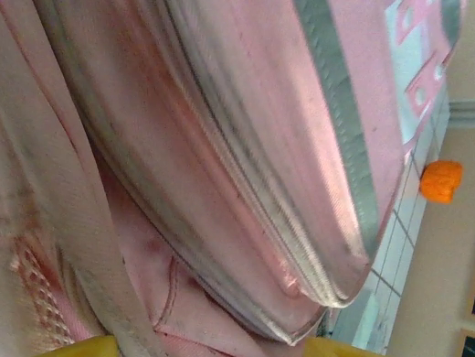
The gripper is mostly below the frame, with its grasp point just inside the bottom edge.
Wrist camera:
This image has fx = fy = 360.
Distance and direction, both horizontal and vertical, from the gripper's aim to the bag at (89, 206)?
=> 28 millimeters to the left, 38 millimeters up
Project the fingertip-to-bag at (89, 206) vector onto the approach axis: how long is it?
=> About 9 millimeters
